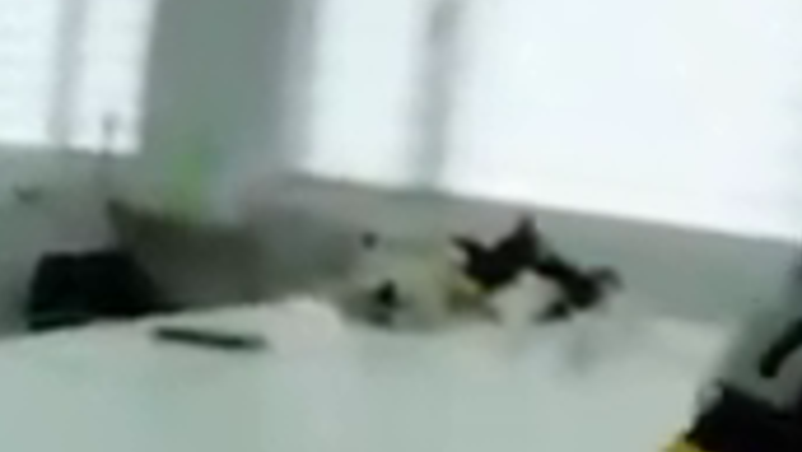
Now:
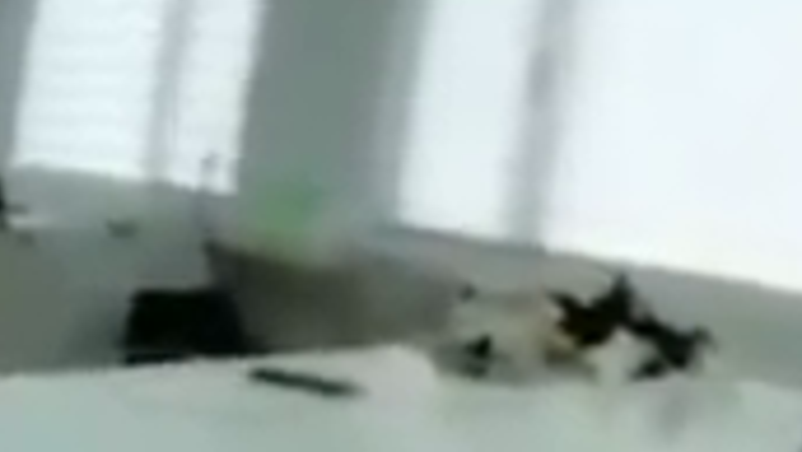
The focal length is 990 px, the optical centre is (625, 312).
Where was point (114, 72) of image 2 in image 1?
[14, 39]
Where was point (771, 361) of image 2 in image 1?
[678, 297]
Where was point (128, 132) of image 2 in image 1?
[30, 99]
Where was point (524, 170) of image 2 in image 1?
[426, 116]
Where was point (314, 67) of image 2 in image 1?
[214, 23]
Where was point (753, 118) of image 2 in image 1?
[655, 58]
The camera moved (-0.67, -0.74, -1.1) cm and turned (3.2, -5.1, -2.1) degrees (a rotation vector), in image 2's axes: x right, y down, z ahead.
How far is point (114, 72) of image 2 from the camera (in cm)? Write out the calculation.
In image 1: (14, 39)
Lens distortion: too large to triangulate
Depth ≈ 343.5 cm
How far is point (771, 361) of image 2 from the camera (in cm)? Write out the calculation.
In image 1: (678, 297)
Lens distortion: small
With the camera's turn undone = (678, 297) rotated by (-3.2, 5.1, 2.1) degrees = (767, 356)
Shift in y = 356 − 361 = -5 px, too small to triangulate
Depth ≈ 257.7 cm
